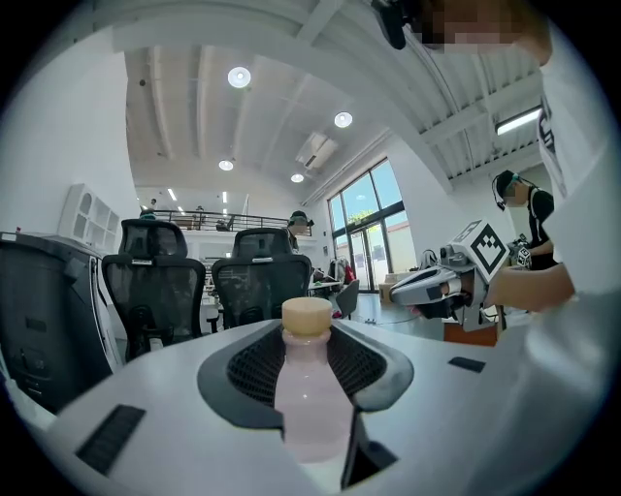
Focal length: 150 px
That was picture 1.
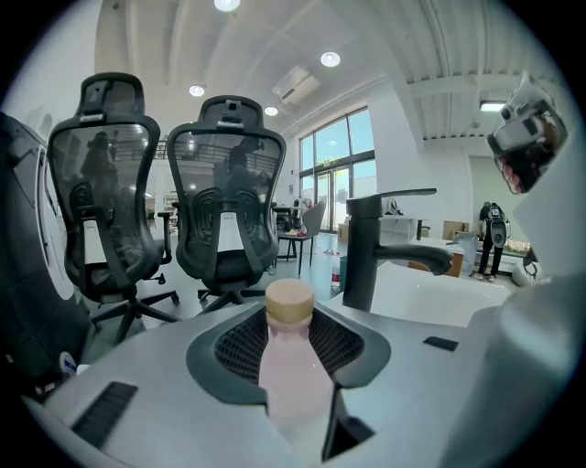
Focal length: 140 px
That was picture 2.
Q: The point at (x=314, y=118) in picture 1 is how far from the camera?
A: 3.54 metres
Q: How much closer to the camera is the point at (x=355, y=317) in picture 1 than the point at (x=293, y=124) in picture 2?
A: 2.23 metres
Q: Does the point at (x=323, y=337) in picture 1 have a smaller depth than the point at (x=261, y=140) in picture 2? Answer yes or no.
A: yes
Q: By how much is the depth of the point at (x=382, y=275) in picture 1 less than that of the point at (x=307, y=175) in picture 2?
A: 1.16 metres
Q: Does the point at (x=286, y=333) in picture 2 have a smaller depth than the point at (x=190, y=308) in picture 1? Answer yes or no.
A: yes
